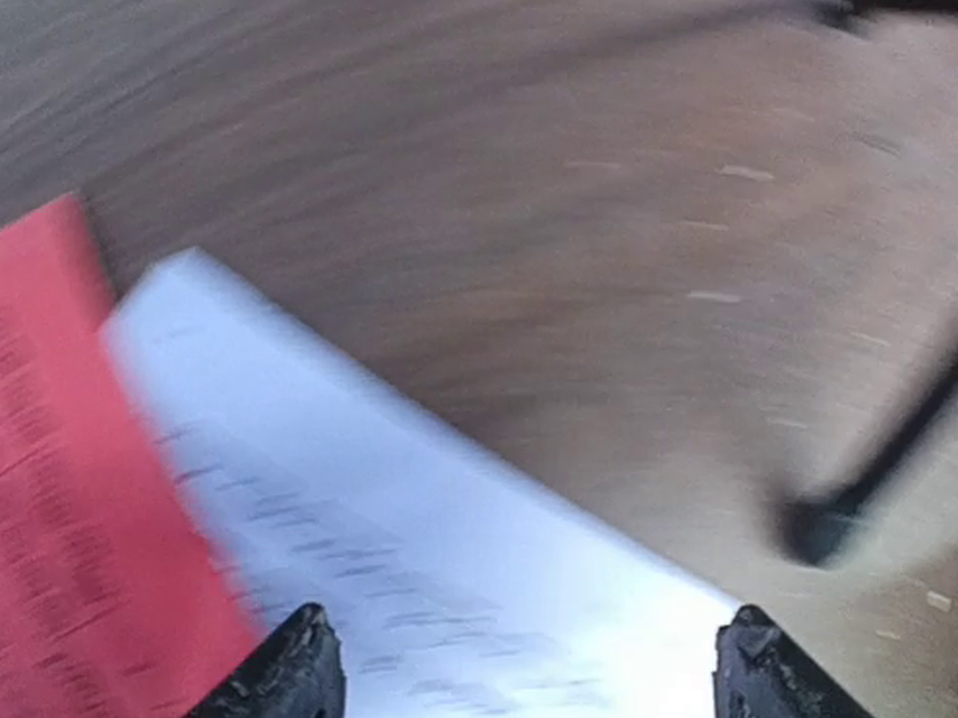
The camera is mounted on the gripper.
Compared with the fingertips, the sheet at (502, 624) sits off to the side by 0.7 cm to the left.
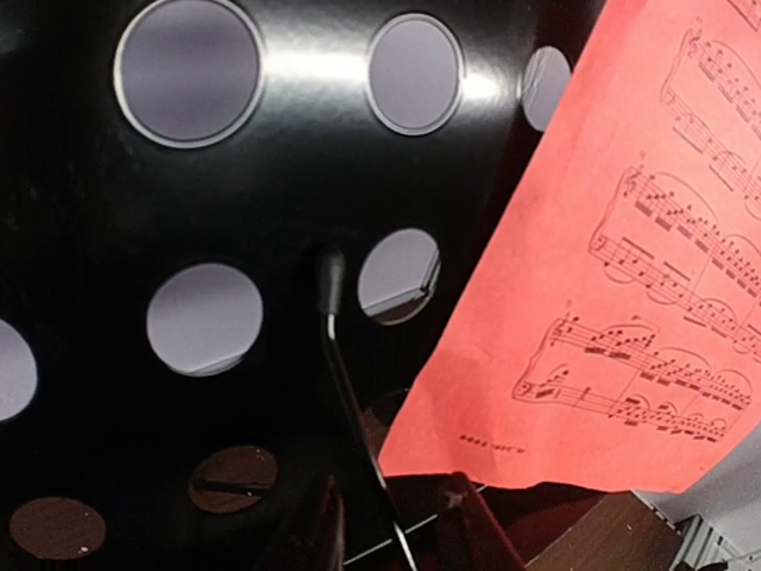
Compared with the fingertips, the sheet at (634, 319) sits off to the side by 7.4 cm to the right.
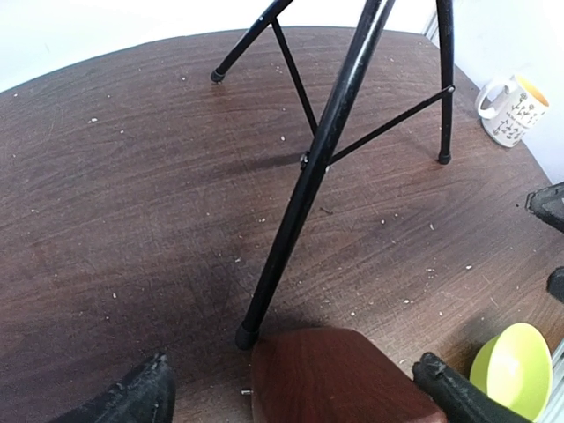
Compared with the fingertips, the tripod leg at (285, 247) sits off to the side by 0.5 cm to the left.
